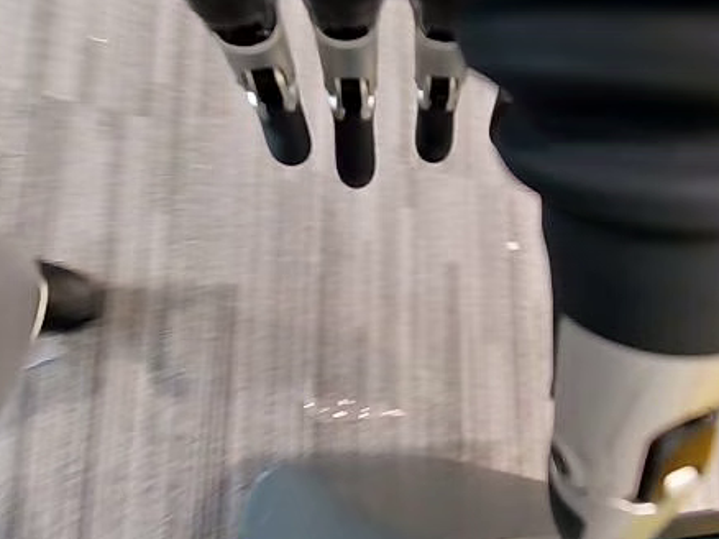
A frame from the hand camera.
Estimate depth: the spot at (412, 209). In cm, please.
67.4 centimeters.
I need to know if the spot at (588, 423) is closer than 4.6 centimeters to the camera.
No.
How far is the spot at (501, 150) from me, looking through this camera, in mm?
64 millimeters.
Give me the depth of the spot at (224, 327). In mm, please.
561 millimeters.
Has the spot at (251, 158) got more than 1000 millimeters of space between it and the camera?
No.
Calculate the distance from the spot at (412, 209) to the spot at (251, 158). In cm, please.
21.8 centimeters.
